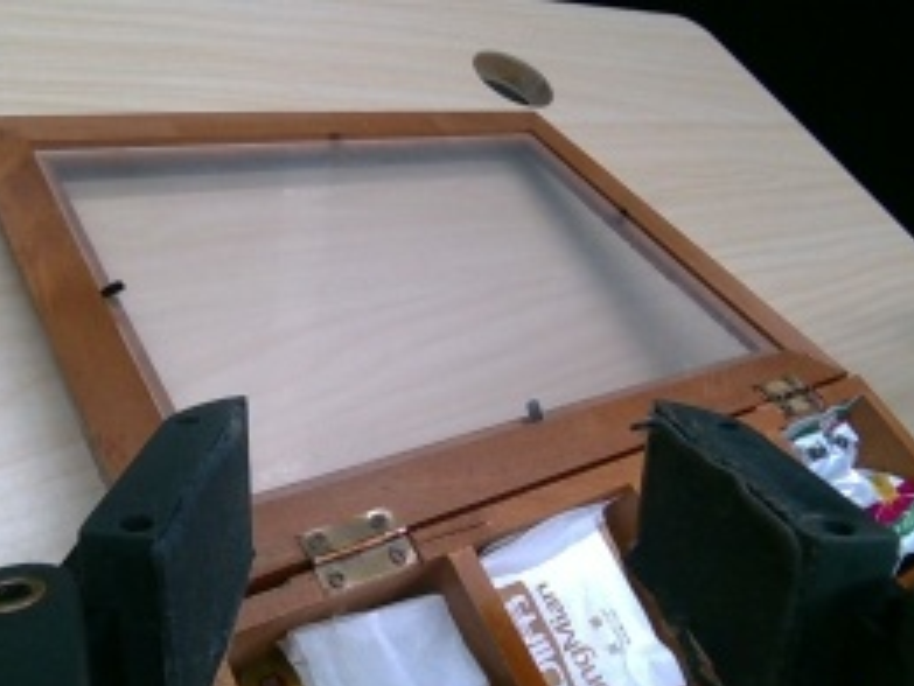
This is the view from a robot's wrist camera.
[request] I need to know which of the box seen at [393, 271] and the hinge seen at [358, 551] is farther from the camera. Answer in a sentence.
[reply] The box is further.
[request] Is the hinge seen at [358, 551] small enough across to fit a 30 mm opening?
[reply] Yes.
